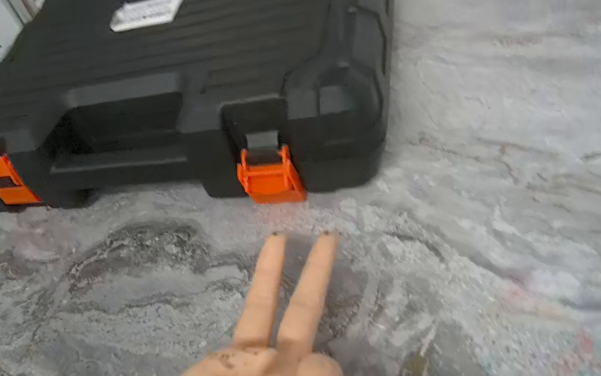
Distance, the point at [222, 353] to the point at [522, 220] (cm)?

19.5 centimetres

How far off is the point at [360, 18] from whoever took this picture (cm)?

34.0 centimetres

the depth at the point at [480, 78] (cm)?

40.3 centimetres

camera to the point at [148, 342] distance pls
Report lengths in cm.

29.6 centimetres

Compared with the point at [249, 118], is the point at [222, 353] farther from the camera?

no

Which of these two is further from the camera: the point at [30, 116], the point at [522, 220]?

the point at [30, 116]

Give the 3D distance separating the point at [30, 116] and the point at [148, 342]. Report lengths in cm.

19.4 centimetres

